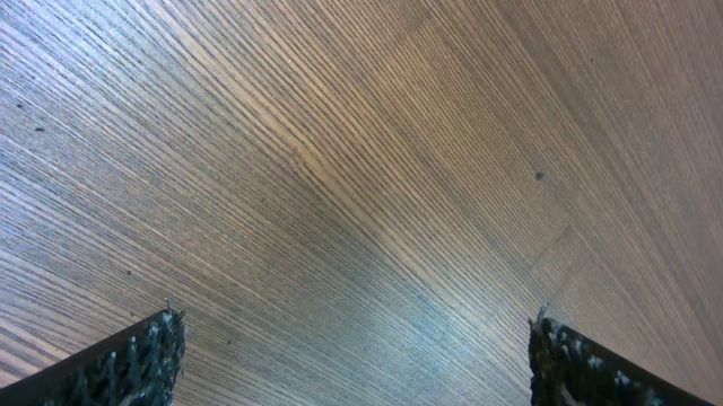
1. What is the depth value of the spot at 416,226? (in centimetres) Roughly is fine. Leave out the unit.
20
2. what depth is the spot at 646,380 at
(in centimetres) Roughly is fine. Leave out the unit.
6
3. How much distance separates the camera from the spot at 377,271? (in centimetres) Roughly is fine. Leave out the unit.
20
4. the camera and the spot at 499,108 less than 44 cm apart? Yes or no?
Yes.
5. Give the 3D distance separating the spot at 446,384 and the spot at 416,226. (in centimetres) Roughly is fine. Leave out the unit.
11
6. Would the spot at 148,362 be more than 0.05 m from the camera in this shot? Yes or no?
Yes.
